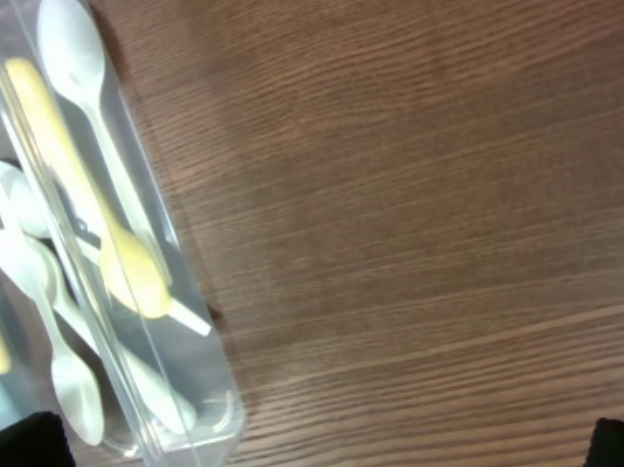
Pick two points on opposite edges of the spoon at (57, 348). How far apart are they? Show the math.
True size ≈ 13.6 cm
Endpoints: (4, 230), (100, 441)
Size in the image = √((100 - 4)² + (441 - 230)²) = 232 px
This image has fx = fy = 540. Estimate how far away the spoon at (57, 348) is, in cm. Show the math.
Depth = focal length × true size / size in the image = 540 × 13.6 / 232 = 31.7 cm
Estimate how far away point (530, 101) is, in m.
0.247
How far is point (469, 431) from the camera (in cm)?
28.3
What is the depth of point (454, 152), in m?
0.258
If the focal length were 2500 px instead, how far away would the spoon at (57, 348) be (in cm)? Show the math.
Depth = focal length × true size / size in the image = 2500 × 13.6 / 232 = 146.6 cm
